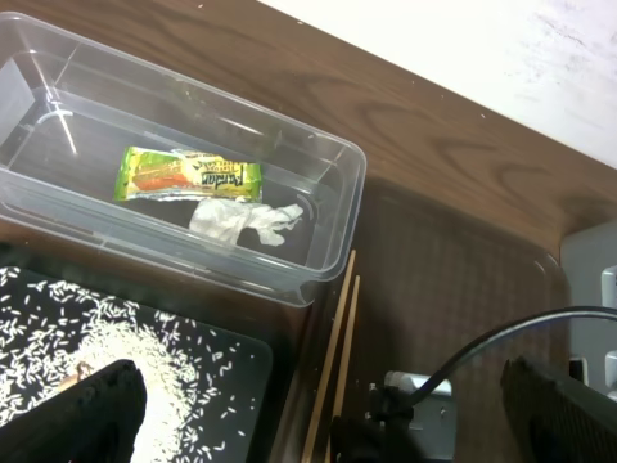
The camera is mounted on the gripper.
Query: Depth estimate for the point at (305,311), please.
Result: Looks like 41.1 cm.
Query: how far between the point at (305,311) and the point at (295,367)
Result: Straight line: 5.3 cm.
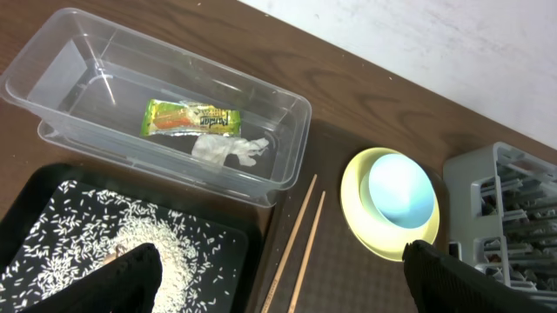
Query: Depth estimate for the point at (486,159), please.
Result: Looks like 46.2 cm.
Query: how far between the point at (76,300) and the point at (102,76)
Result: Straight line: 42.6 cm.
